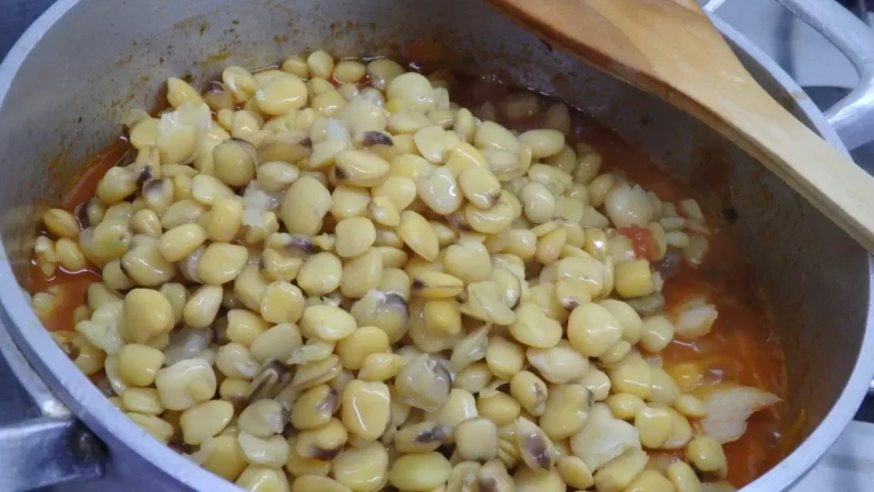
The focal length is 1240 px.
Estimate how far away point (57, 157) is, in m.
0.408
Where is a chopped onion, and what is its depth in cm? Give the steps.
Location: (733, 410)
Edge pixels: (701, 428), (767, 391)
Size in pixels = √((767 − 701)² + (428 − 391)²) = 76 px
Real size ≈ 2.4 cm
Depth = focal length × real size ÷ size in pixels = 1240 × 2.4 ÷ 76 = 39.2 cm
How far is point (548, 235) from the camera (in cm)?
40.9
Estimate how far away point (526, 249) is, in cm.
40.8
